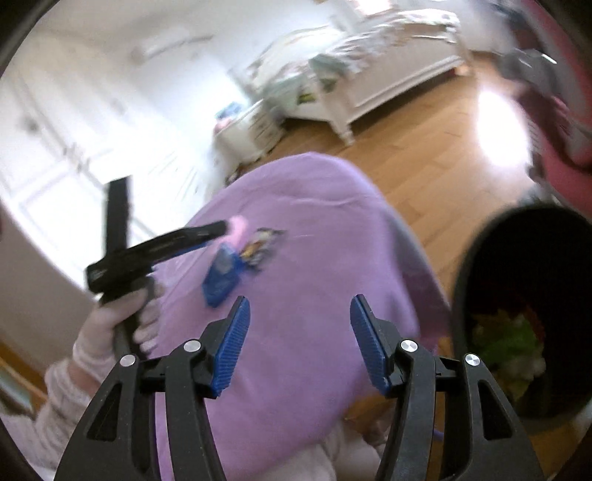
Query: Depth of the spot at pixel (214, 332) from the viewer? Reply in plain English.
Result: It's roughly 8.8 cm from the lens.
Query: Tell me if the round black trash bin at pixel (477, 259) is farther away than the spot at pixel (270, 186).
Result: no
Query: Need depth of the spot at pixel (221, 71) from the camera. Reply in plain English.
Result: 243.6 cm from the camera.
Query: Where along the depth axis is the spot at pixel (143, 156), counting from the camera? Reply in plain English.
Result: Around 110.3 cm.
Query: Depth reading at the spot at pixel (302, 148)? Reply in plain English.
Result: Maybe 206.5 cm.
